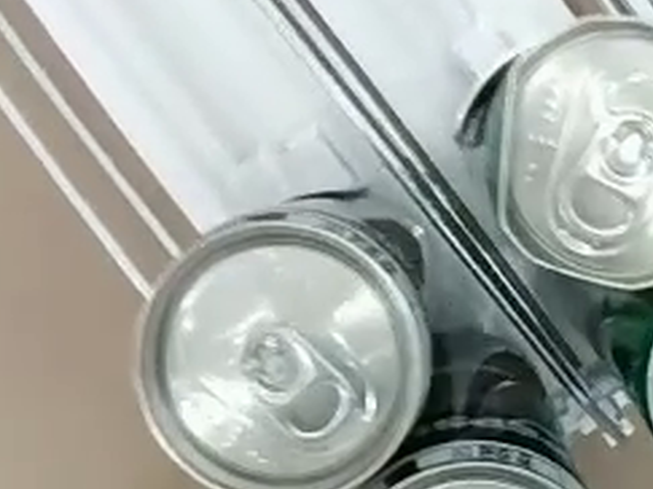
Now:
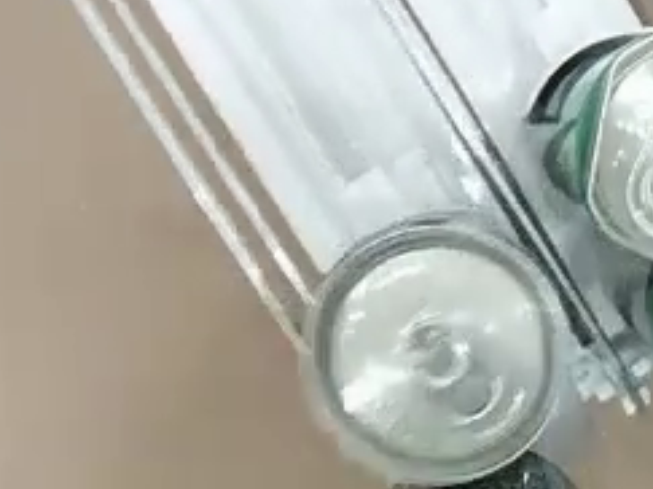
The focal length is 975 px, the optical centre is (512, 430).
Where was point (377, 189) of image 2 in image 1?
hidden
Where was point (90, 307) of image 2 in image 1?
[49, 389]
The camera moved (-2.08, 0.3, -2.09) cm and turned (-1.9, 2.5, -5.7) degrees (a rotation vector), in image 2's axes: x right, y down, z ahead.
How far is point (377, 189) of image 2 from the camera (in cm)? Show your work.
Match in image 1: hidden, so can't triangulate
Depth by eye ≈ 31.8 cm
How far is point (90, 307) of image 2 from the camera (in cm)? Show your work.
Match in image 1: (49, 389)
Lens distortion: too large to triangulate
Depth by eye ≈ 33.1 cm
